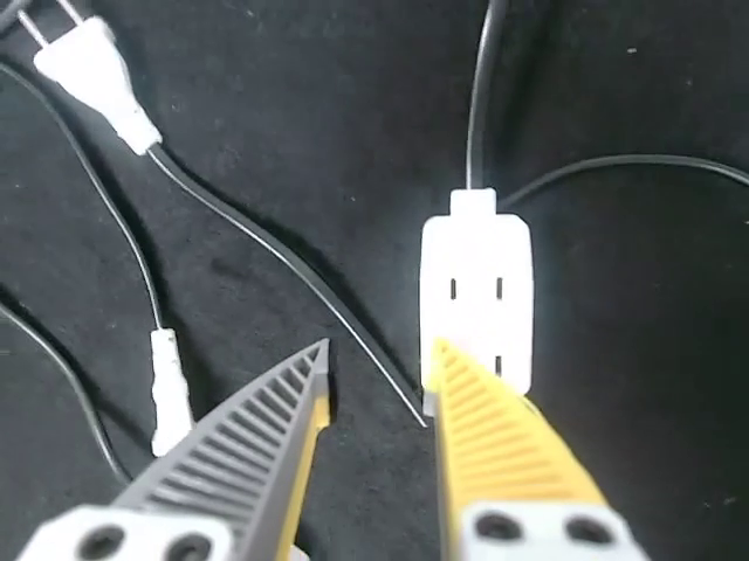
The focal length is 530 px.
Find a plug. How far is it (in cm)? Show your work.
Pixel: (476, 251)
Endpoints: (420, 302), (533, 302)
Apparent size = 533 - 420 = 113 px
Actual size: about 2.8 cm
Distance = focal length * actual size / apparent size = 530 * 2.8 / 113 = 13.1 cm
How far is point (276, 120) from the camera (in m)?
0.165
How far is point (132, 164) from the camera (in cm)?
17.5
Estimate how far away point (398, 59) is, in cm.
15.7
